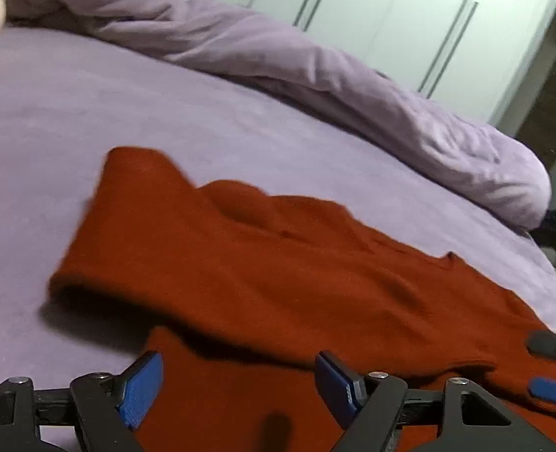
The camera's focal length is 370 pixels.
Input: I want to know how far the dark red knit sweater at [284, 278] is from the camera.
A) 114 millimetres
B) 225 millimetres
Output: B
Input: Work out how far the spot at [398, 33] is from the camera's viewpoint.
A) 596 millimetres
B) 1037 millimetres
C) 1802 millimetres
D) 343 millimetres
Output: C
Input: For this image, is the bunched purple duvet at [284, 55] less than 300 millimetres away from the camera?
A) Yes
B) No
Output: B
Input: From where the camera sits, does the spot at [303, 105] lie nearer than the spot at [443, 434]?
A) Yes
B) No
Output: B
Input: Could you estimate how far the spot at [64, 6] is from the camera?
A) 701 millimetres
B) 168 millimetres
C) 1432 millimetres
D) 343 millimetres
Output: A
